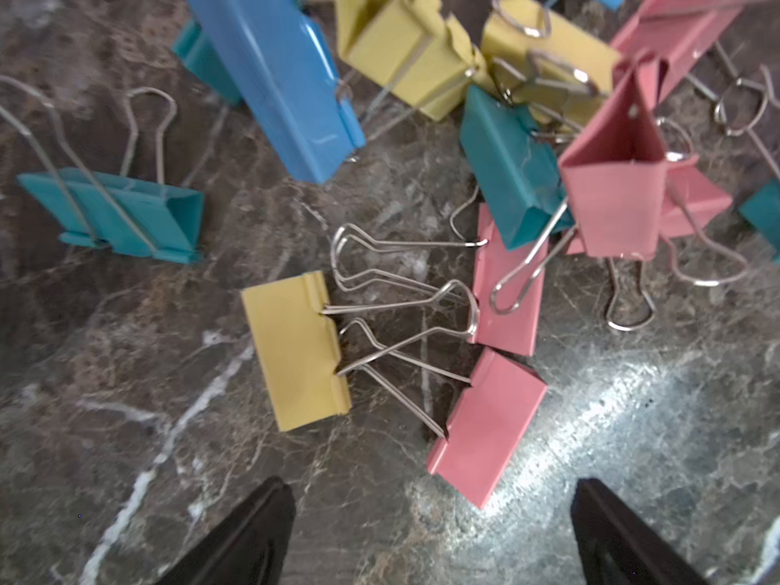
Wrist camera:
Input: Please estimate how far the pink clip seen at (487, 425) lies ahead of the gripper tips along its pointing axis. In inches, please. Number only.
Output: 1.3
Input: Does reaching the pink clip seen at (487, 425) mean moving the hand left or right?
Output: right
